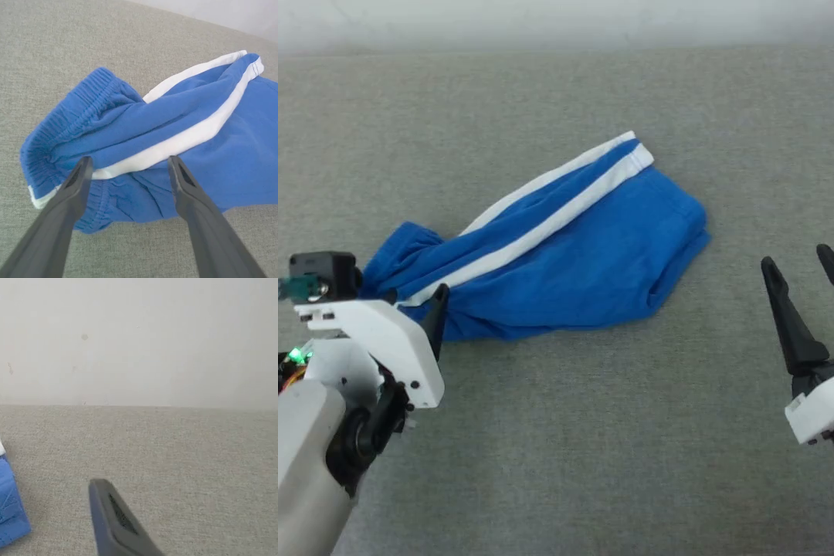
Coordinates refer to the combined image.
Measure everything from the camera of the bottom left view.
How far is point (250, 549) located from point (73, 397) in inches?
15.47

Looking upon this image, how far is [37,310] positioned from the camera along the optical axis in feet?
1.636

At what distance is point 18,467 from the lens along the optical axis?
289mm

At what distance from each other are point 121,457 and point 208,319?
0.915 ft

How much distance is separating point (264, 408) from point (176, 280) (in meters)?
0.231

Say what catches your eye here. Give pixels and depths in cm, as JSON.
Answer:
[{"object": "pale wall", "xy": [28, 299], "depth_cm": 48.9}]

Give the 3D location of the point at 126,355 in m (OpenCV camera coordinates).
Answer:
(-0.021, -0.091, 0.539)

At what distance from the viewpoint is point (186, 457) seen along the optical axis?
324 mm

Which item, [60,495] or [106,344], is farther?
[106,344]

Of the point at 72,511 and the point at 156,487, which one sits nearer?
the point at 72,511

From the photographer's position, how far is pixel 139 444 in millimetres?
338

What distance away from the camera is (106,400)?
1.889 feet

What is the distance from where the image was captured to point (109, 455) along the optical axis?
0.316 m

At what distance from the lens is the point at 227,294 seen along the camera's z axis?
0.500 meters

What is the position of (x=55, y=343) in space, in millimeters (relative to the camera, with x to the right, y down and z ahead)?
(-125, -113, 526)

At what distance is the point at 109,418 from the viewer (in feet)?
1.267

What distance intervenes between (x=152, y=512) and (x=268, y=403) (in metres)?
0.378

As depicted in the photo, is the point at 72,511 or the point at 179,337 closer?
the point at 72,511
